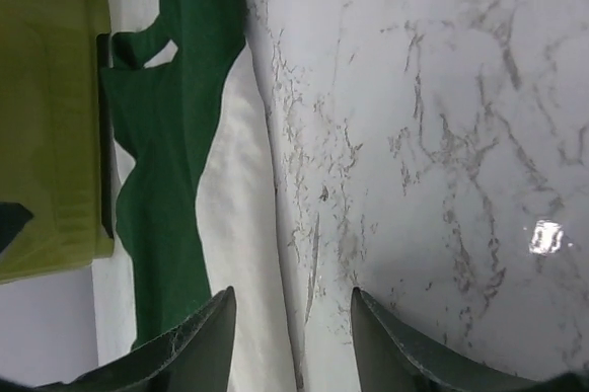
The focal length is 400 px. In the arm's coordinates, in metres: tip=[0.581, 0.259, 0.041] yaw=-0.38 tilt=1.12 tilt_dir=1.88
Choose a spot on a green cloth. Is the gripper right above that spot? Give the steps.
Green cloth: pixel (165, 106)
Where the gripper would land: (338, 290)
Offset right in the picture ≈ -0.164 m
Offset up in the picture ≈ 0.106 m
Picture right, in the arm's axes = (cos(yaw), sin(yaw)) = (cos(-0.38), sin(-0.38)) = (0.929, -0.371)
Picture up, in the arm's axes = (-sin(yaw), cos(yaw)) = (0.371, 0.929)
Move = offset right * picture right + offset up * picture up = -0.164 * (0.929, -0.371) + 0.106 * (0.371, 0.929) = (-0.113, 0.159) m
Goal = tip + move = (0.581, 0.259) + (-0.113, 0.159) = (0.468, 0.418) m
Distance to move = sqrt((-0.113)^2 + 0.159^2) = 0.195 m
Lined up (within 0.02 m)? 0.195 >= 0.02, so no
